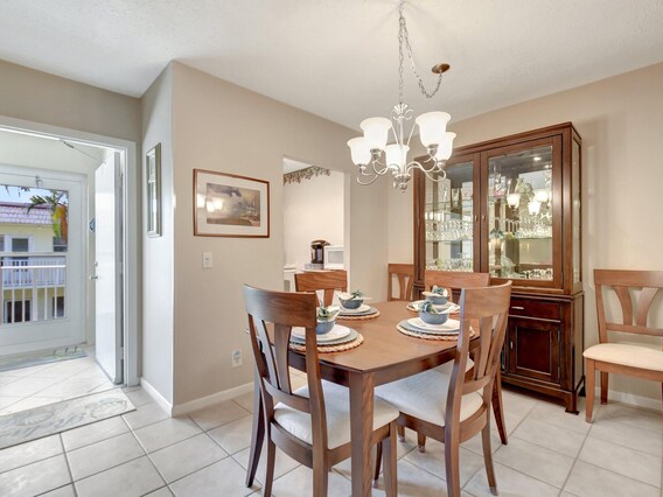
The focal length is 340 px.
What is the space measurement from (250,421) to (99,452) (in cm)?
84

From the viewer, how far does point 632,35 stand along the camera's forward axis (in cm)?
205

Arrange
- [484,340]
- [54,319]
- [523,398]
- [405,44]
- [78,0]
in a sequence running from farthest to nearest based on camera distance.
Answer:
1. [54,319]
2. [523,398]
3. [405,44]
4. [78,0]
5. [484,340]

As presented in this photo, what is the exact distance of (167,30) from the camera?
2.00m

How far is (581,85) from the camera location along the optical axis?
2667 mm

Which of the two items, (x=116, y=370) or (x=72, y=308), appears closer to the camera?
(x=116, y=370)

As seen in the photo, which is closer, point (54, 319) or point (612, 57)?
point (612, 57)

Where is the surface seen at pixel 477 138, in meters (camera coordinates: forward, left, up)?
(3.29, -1.43, 1.08)

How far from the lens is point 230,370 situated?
8.57ft

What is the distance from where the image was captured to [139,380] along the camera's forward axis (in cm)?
281

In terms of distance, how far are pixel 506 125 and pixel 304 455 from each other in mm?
3155

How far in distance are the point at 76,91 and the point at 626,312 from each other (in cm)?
436

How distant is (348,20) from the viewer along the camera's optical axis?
192cm

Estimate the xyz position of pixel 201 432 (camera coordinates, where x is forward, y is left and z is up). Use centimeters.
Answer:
(212, 82, -115)

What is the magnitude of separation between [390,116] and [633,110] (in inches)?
72.5

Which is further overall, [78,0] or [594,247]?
[594,247]

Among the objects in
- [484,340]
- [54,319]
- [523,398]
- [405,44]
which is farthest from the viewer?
[54,319]

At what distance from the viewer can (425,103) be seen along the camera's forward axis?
300 centimetres

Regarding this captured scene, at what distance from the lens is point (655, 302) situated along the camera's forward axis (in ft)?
7.81

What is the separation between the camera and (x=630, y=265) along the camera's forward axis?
8.10ft

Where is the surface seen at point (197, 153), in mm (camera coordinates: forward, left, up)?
(2423, 961, 684)

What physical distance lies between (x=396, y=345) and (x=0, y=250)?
4.19 m

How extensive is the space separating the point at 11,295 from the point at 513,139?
4.99 m
